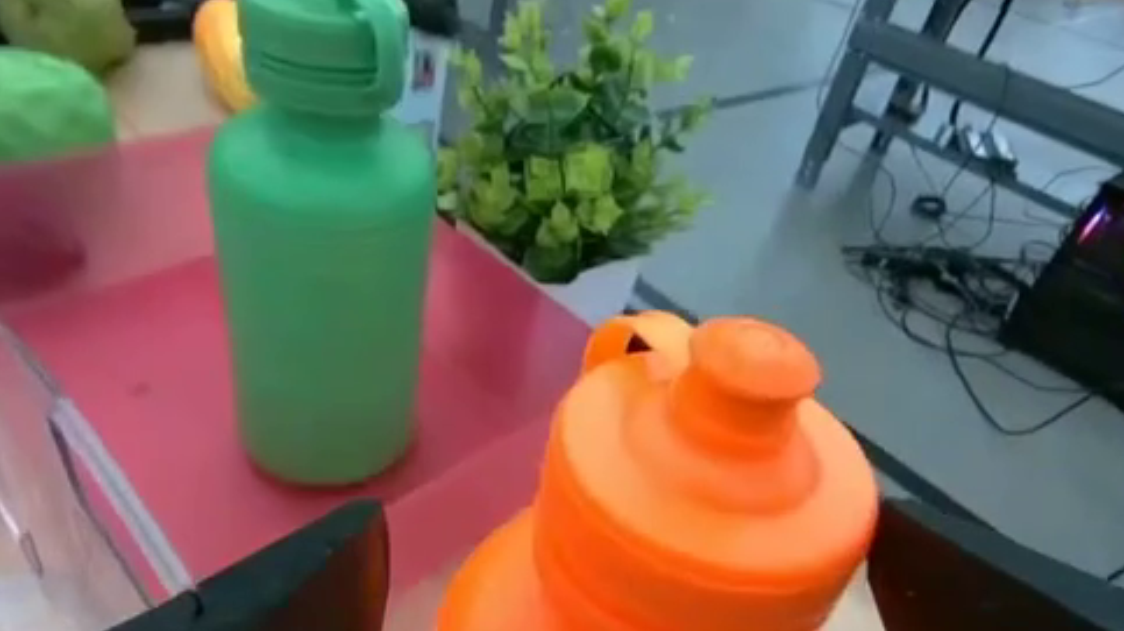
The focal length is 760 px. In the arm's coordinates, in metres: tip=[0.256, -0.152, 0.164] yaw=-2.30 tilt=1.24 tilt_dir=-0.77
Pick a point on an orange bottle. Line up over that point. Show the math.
Orange bottle: pixel (666, 580)
Where the gripper would land: (625, 527)
Error right in the image ≈ 0.000 m
Error up in the image ≈ -0.020 m
Image right, in the arm's axes = (cos(yaw), sin(yaw)) = (cos(-2.30), sin(-2.30)) = (-0.666, -0.746)
Image up, in the arm's axes = (-sin(yaw), cos(yaw)) = (0.746, -0.666)
Move = error right × image right + error up × image up = 0.000 × (-0.666, -0.746) + (-0.020) × (0.746, -0.666) = (-0.015, 0.013) m
New position = tip + move = (0.256, -0.152) + (-0.015, 0.013) = (0.241, -0.139) m
Distance to move = √((-0.015)² + 0.013²) = 0.01985 m
Already lined up (within 0.02 m)? 0.01985 < 0.02, so yes
